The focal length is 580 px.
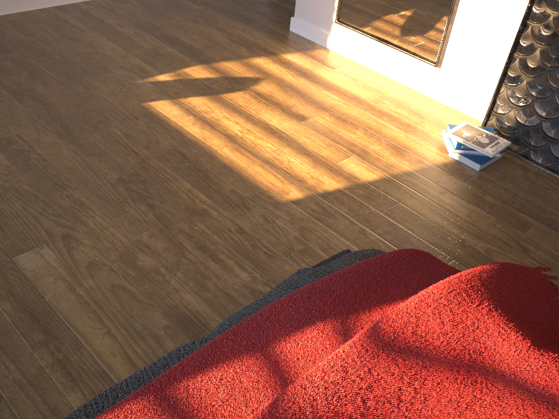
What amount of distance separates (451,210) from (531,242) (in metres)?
0.31

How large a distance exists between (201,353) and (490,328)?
46 centimetres

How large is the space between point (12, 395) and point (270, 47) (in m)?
2.43

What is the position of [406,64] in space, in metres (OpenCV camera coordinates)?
(0.65, -0.74, 3.03)

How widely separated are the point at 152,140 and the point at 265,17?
163cm

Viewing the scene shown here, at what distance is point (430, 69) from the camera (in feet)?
9.63

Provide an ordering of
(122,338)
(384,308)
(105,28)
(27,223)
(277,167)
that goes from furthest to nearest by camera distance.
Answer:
1. (105,28)
2. (277,167)
3. (27,223)
4. (122,338)
5. (384,308)

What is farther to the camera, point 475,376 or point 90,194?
point 90,194

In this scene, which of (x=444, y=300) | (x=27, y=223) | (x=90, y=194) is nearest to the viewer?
(x=444, y=300)

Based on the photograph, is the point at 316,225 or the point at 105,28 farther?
the point at 105,28

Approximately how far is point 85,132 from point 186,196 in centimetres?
60

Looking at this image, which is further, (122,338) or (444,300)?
(122,338)

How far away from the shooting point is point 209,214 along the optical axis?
6.69ft

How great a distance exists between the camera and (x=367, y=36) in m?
3.11

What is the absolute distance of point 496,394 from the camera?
82cm

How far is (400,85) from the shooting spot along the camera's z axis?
306cm

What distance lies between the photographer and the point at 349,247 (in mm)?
1965

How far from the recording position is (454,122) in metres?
2.78

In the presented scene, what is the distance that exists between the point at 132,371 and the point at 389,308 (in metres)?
0.78

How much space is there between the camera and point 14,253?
70.6 inches

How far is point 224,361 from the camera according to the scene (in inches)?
35.4

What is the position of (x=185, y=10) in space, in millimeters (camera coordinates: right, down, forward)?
(-575, -1215, 3643)

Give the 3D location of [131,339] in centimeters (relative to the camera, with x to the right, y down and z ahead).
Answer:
(-41, 36, 156)
